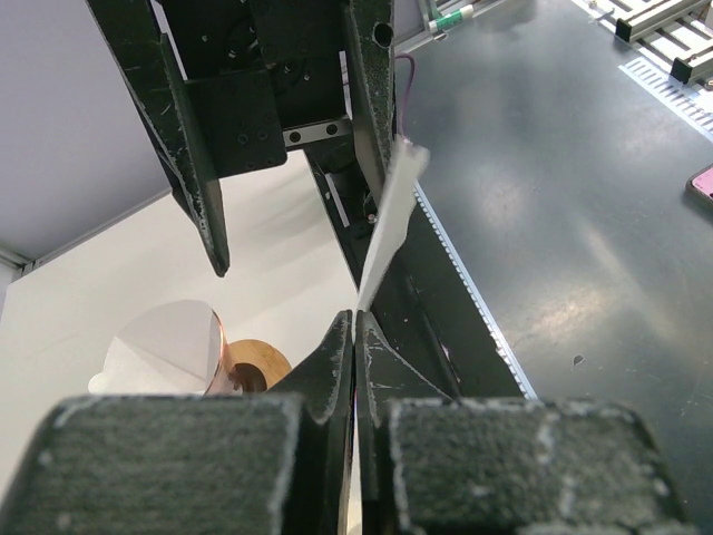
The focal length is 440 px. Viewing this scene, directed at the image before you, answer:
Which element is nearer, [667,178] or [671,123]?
[667,178]

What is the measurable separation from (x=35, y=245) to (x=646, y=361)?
1157 mm

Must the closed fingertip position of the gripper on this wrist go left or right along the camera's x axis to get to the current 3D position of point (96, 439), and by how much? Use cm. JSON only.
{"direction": "left", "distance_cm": 1.8}

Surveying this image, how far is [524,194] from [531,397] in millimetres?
269

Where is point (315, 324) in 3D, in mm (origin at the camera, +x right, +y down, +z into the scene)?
(-61, 75, 602)

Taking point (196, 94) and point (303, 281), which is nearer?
point (196, 94)

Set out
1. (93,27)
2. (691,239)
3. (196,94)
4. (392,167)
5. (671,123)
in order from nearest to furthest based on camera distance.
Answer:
(392,167) → (196,94) → (691,239) → (671,123) → (93,27)

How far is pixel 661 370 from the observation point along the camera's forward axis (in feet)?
1.416

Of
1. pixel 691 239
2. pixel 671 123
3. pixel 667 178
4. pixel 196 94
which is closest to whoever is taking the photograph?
pixel 196 94

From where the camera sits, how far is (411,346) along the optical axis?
21.17 inches

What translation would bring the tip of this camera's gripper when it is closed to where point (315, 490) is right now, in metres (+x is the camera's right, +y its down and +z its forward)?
(-0.004, 0.010, -0.095)

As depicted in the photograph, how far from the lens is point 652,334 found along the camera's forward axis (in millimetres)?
450

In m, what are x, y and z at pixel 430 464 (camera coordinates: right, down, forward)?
(0.005, 0.014, 0.031)

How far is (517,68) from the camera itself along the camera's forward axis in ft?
2.296

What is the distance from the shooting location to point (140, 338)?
0.369 m

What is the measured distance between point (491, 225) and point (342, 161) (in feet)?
0.719

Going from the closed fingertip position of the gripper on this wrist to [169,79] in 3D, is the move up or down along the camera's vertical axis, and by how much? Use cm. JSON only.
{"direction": "up", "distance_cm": 9.1}

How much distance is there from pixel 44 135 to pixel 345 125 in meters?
0.820

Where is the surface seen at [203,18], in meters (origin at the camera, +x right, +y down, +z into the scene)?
(-0.069, -0.112, 0.191)

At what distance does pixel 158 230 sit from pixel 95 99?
0.823 ft

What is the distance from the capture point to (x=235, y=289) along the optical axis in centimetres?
68.4

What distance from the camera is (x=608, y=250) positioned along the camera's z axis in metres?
0.508

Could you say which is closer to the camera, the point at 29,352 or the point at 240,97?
the point at 240,97

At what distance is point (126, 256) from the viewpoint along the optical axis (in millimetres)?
821

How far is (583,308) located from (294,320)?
1.210ft

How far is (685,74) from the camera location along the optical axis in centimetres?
57.3

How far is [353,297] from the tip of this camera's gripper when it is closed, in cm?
45.4
